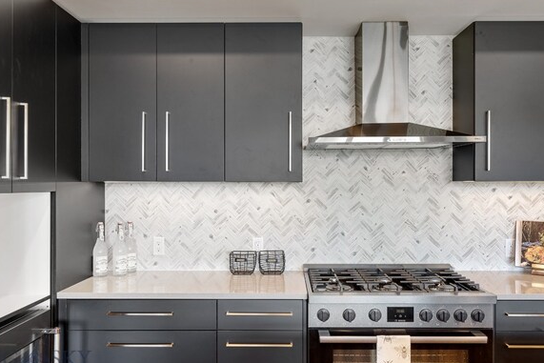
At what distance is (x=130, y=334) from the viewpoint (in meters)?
2.12

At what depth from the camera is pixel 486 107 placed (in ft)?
7.73

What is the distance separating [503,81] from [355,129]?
2.77ft

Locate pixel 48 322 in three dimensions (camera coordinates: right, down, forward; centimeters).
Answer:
(-105, 66, 206)

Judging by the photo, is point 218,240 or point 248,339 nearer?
point 248,339

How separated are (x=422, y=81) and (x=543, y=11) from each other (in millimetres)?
706

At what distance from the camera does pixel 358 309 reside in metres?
2.04

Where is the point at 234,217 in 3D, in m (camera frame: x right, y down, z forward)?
(-0.23, 0.23, 2.71)

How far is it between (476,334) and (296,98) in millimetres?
1469

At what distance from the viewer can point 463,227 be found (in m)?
2.66

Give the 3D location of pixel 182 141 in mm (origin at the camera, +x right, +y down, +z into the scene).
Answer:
(-493, -221, 2398)

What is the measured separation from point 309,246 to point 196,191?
782 mm

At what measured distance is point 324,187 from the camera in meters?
2.69

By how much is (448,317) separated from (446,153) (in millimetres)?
1064

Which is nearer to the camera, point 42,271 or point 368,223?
point 42,271

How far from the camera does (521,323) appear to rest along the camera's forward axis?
2040 mm

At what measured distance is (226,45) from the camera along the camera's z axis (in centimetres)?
239

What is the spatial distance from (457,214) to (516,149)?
54 cm

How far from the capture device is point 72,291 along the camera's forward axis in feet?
7.10

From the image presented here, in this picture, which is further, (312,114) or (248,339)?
(312,114)

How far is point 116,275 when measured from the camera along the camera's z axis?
8.33ft
